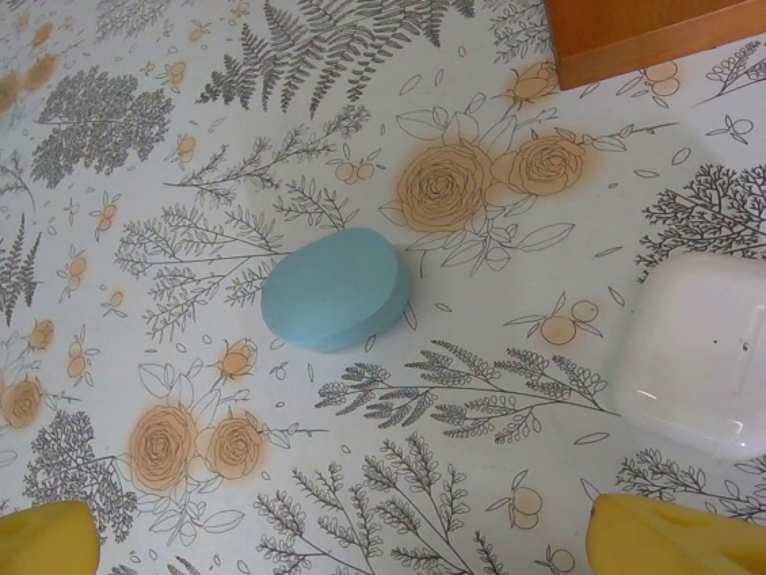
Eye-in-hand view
1. What is the distance between the camera and the pale blue pebble-shaped case at (335, 289)? Round it. Reply in plain English.
The pale blue pebble-shaped case at (335, 289) has a depth from the camera of 20 cm.
2. What is the distance between the camera and the glossy white rounded case at (705, 351)? Round it. Reply in plain English.
The glossy white rounded case at (705, 351) has a depth from the camera of 15 cm.
3. Quick check: width of the pale blue pebble-shaped case at (335, 289)? Round it. Reply in plain English.
The breadth of the pale blue pebble-shaped case at (335, 289) is about 6 cm.
4. Compute the norm of the vector from the pale blue pebble-shaped case at (335, 289) to the glossy white rounded case at (705, 351). Round it. Reply in plain English.
Taking depth into account, the pale blue pebble-shaped case at (335, 289) and the glossy white rounded case at (705, 351) are 12 cm apart.
